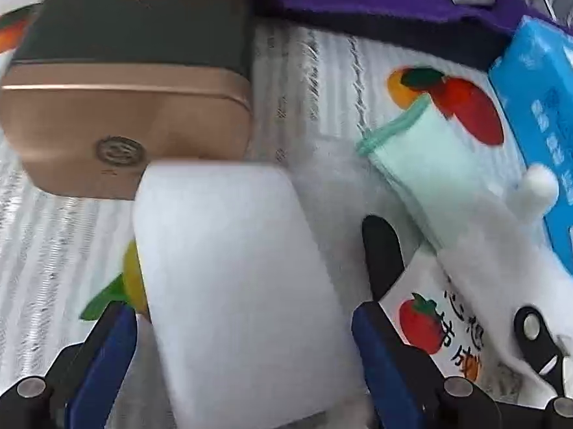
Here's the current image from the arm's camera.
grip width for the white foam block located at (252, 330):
2.0 inches
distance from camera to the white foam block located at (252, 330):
4.1 inches
